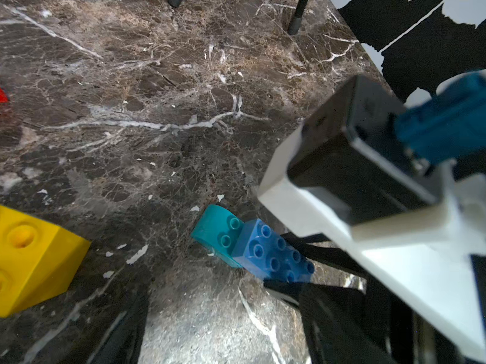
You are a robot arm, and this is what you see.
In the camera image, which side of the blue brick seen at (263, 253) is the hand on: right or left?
left
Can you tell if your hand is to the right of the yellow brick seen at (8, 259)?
yes
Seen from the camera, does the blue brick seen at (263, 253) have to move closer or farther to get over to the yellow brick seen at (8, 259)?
closer
